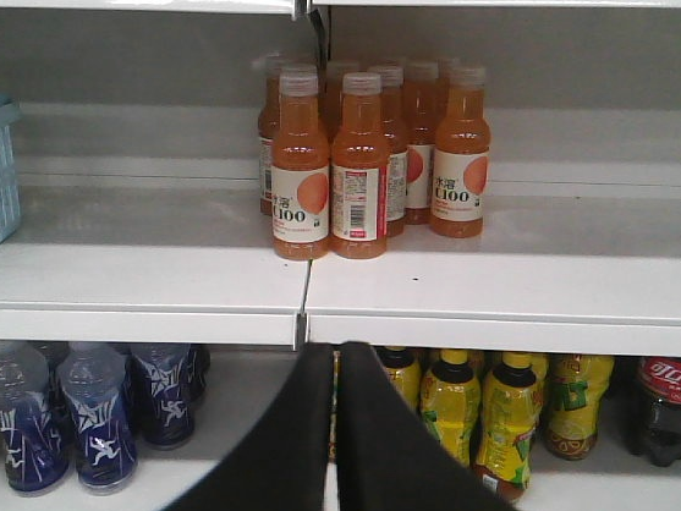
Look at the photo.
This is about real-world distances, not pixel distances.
Operator: Work out how far point x=281, y=196 is from point x=589, y=416. Tell me briefly.
Robot: Approximately 47.8 centimeters.
Operator: Quick sanity check: point x=353, y=316 more than 130 centimeters out from the camera? Write 1 for yes and 0 for no.
Robot: 0
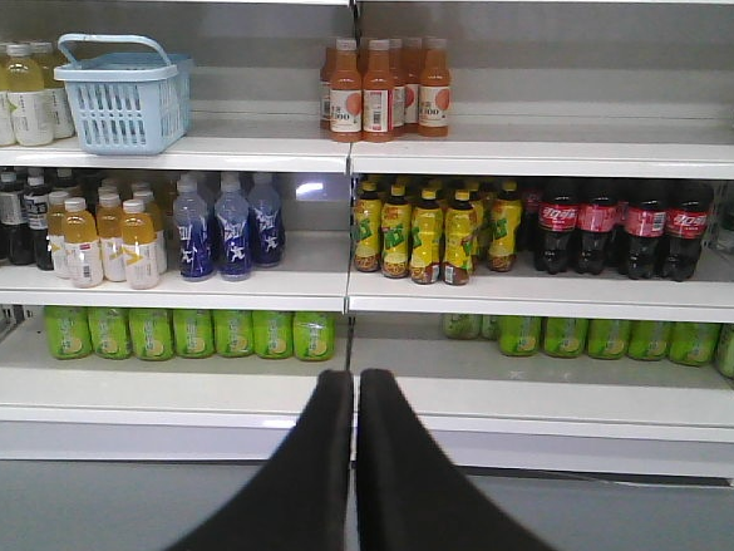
Operator: Work out how far point x=560, y=304 is from point x=104, y=94. Tell me briefly.
Robot: Approximately 95.1 centimeters.
Operator: Quick sanity check: point x=560, y=304 more than 190 centimeters out from the camera? Write 1 for yes and 0 for no.
Robot: 0
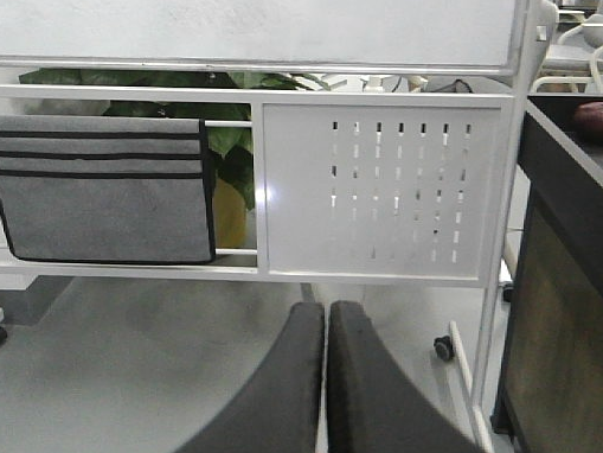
Operator: Work out how far point x=40, y=215 is from point x=111, y=269. Tell me briefly.
Robot: Approximately 16.7 centimeters.
Operator: Quick sanity check: point x=40, y=215 more than 200 centimeters out from the camera? Write 1 for yes and 0 for no.
Robot: 0
